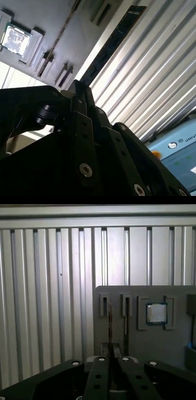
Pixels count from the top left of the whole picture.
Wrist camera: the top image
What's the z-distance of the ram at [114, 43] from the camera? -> 0.137 m
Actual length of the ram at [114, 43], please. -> 0.078 m
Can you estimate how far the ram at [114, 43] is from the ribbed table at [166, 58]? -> 0.179 m
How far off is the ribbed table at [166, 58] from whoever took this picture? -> 0.270 m
